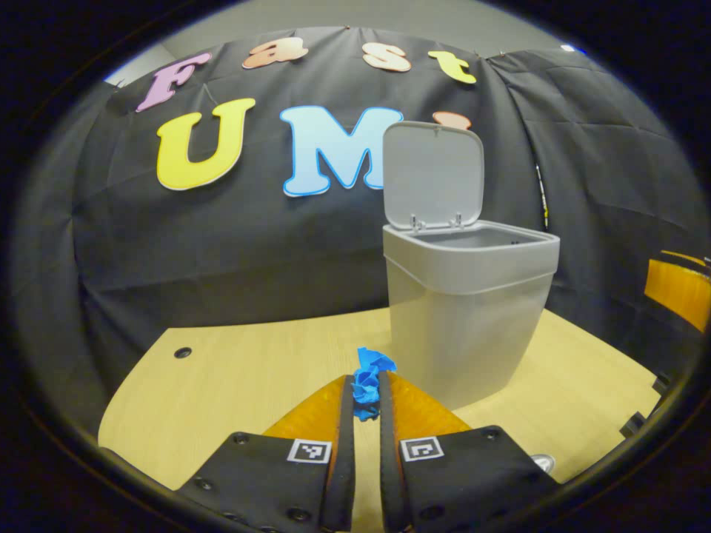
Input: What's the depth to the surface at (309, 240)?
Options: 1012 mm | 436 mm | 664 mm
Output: 664 mm
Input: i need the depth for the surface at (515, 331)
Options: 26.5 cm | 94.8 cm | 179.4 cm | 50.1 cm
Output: 26.5 cm
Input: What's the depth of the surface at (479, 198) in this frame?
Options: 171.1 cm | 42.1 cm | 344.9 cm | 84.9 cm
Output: 42.1 cm
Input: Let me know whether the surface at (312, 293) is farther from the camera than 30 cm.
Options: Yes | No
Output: Yes
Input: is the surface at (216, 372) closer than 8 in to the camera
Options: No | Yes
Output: No
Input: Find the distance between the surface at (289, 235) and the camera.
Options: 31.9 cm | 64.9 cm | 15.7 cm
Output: 64.9 cm
